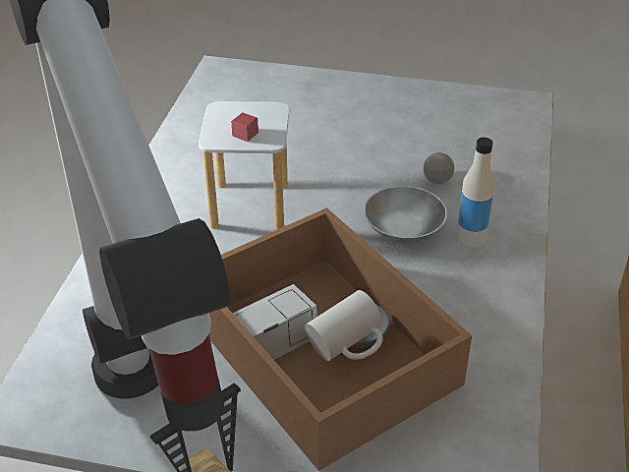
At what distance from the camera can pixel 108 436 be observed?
1.47 metres

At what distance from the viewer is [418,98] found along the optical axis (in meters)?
2.23

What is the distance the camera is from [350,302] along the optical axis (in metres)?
1.54

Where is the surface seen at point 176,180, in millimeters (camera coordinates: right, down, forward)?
(-298, -120, 1987)

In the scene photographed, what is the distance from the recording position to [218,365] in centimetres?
158.5

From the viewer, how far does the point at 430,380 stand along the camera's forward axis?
1472 mm

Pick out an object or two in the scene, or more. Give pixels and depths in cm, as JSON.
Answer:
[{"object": "bottle", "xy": [477, 198], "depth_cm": 173.8}, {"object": "bowl", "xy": [405, 213], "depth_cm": 189.1}]

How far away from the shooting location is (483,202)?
68.66 inches

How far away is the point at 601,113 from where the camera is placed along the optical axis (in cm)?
332.3

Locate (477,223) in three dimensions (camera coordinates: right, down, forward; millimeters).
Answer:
(314, -24, 1778)

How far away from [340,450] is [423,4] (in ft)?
9.56

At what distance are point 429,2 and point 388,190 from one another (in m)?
2.32

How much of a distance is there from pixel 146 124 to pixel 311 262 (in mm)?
1689

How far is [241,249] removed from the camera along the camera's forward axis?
1.63m

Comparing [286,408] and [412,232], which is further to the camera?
[412,232]

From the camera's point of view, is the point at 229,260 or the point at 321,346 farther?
the point at 229,260

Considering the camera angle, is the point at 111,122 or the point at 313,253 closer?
the point at 111,122

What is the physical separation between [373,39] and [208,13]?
0.73 metres
